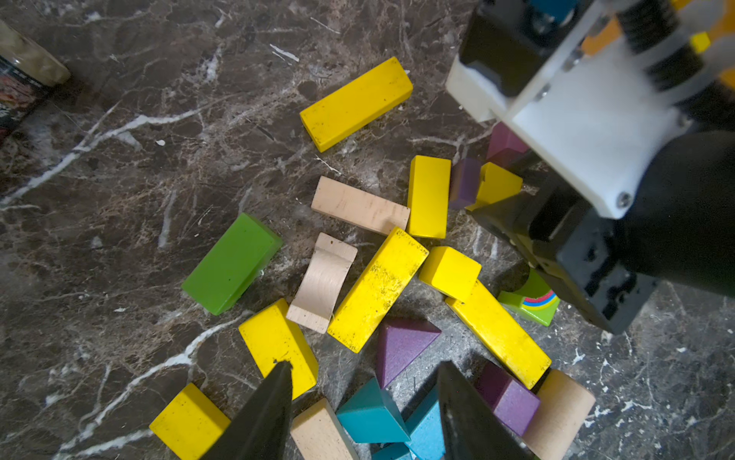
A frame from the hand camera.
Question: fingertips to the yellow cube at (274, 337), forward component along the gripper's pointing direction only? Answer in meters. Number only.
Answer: 0.06

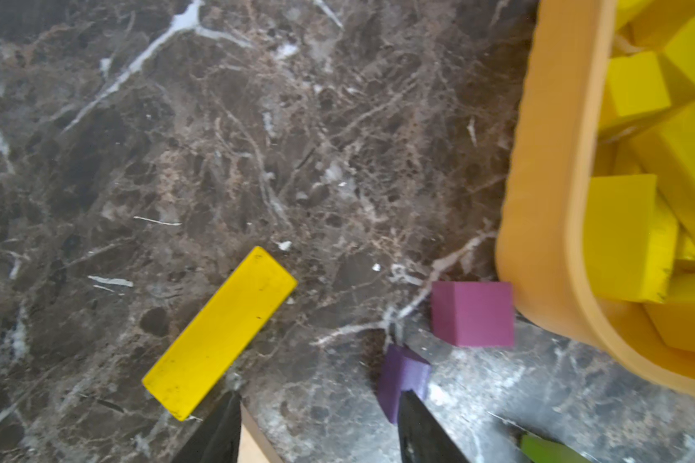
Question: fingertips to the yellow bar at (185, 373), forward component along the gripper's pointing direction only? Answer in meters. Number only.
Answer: 0.04

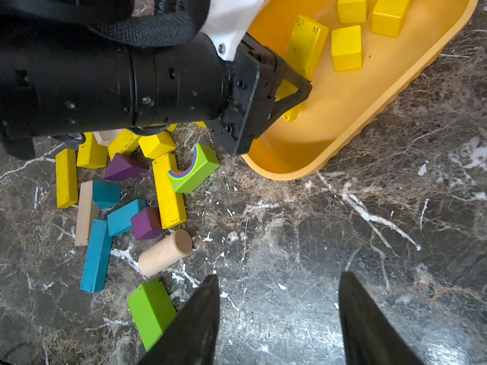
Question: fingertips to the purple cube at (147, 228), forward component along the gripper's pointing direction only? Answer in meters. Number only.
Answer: 0.16

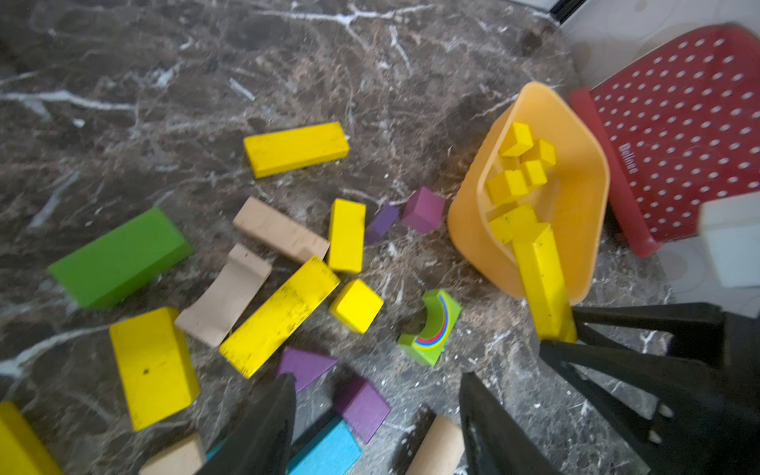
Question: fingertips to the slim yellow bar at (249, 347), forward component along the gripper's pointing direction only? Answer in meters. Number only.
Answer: 0.07

